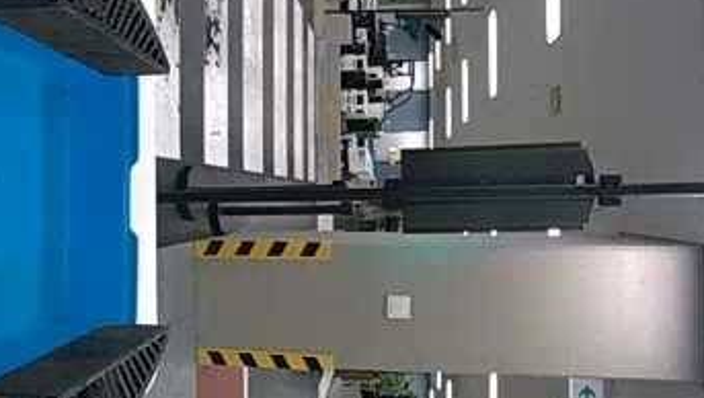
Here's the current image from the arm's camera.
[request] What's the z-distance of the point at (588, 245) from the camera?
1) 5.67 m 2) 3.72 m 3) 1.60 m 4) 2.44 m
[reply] 4)
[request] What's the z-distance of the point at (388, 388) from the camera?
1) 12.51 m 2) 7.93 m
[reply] 2)
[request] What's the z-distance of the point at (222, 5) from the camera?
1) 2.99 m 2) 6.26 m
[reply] 1)
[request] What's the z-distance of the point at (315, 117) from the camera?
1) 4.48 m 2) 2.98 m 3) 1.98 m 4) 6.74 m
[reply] 4)
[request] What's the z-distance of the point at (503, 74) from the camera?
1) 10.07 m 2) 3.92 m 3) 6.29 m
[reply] 3)
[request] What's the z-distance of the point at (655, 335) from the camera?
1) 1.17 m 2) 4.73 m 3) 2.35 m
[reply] 3)
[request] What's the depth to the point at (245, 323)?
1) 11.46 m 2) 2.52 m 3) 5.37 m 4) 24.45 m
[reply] 2)
